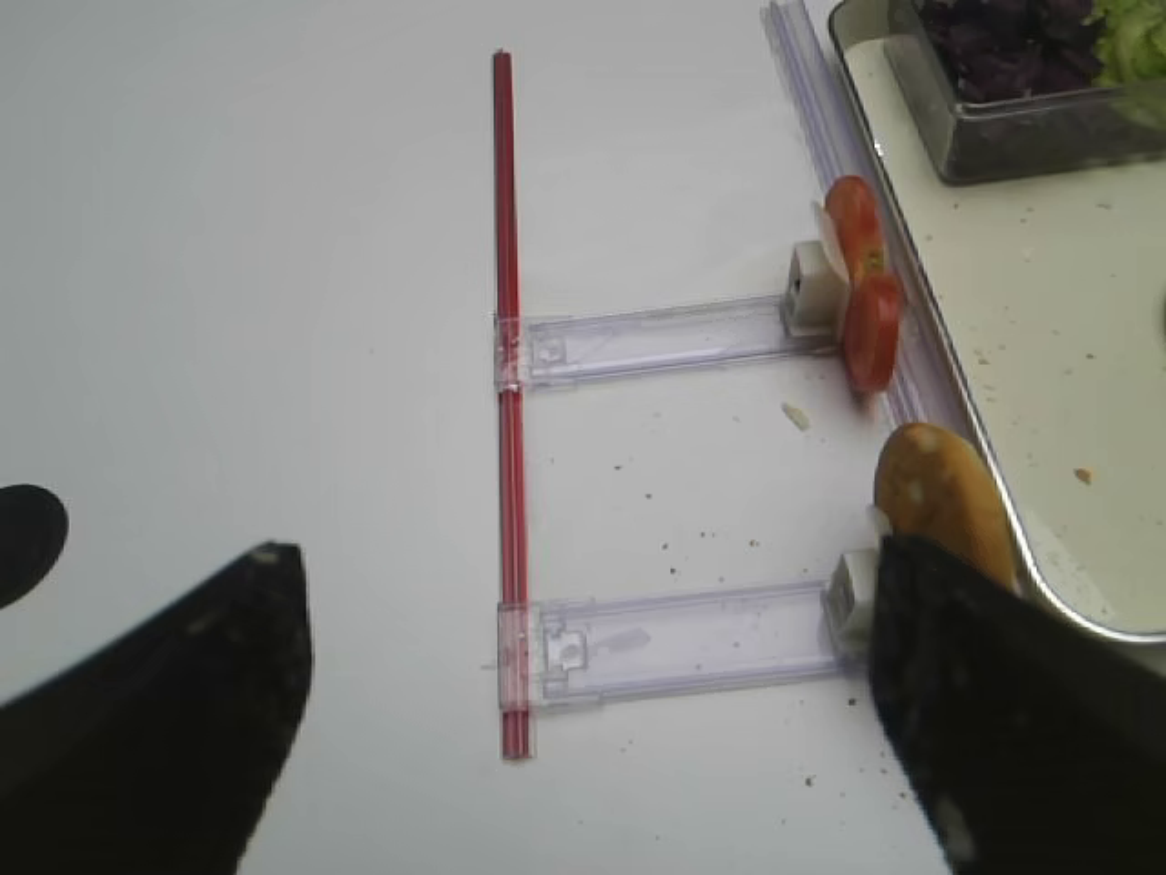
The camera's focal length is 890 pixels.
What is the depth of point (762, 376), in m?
0.389
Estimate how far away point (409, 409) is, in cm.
40.0
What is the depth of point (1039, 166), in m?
0.430
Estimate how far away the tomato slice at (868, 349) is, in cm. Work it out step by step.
Physical size: about 4.6 cm
Edges: (864, 392), (876, 274)
Apparent size = sqrt((876 - 864)^2 + (392 - 274)^2) = 119 px
Depth = focal length * physical size / apparent size = 890 * 4.6 / 119 = 34.4 cm
